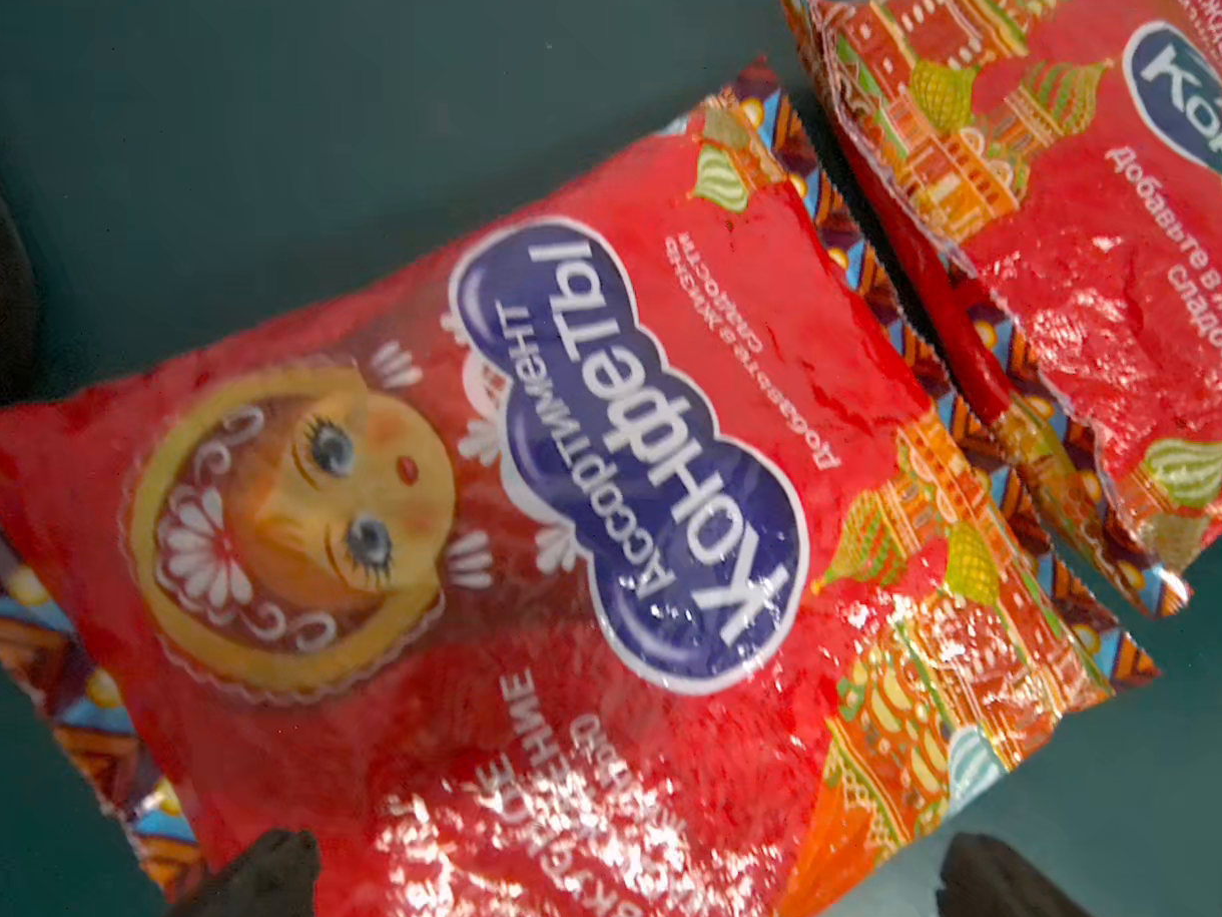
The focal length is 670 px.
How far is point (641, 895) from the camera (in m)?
0.147
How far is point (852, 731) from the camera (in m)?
0.172
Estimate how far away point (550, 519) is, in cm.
15.3
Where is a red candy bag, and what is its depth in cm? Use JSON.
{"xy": [536, 575], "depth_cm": 14.9}
